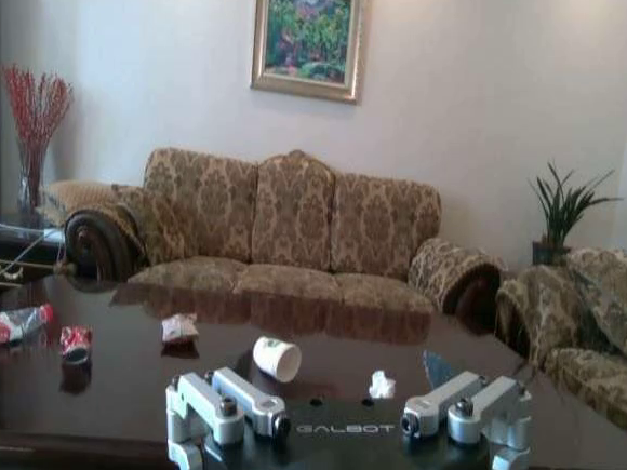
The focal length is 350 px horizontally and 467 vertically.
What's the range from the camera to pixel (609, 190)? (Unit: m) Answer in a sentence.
It's roughly 2.86 meters from the lens.
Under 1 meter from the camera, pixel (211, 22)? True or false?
False
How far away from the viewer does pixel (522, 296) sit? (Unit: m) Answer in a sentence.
I'd say 1.60 meters.
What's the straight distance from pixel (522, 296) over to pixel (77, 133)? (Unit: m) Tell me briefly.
3.00 meters or so.
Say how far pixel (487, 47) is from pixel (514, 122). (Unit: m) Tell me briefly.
approx 0.49 meters
